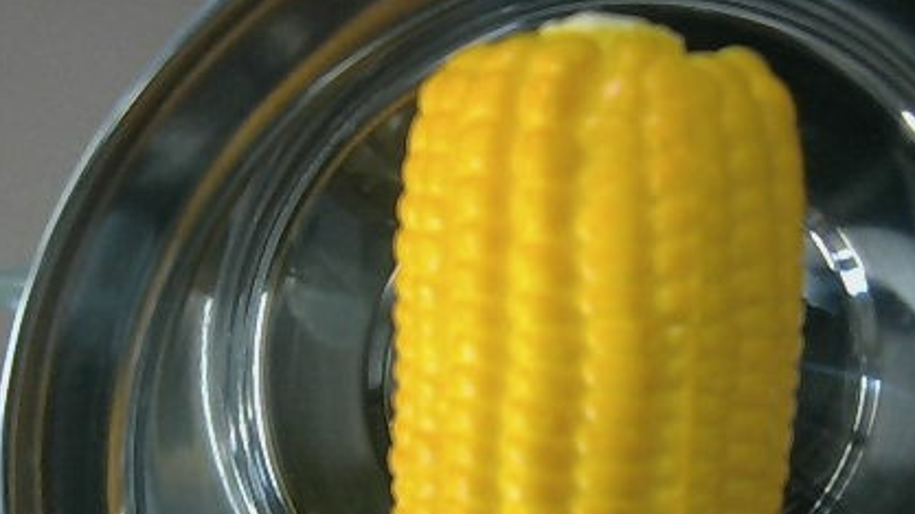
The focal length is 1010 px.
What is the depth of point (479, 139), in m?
0.111
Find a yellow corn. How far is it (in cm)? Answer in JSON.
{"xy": [595, 453], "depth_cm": 11.2}
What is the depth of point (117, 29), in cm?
28.1
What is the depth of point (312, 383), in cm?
25.7
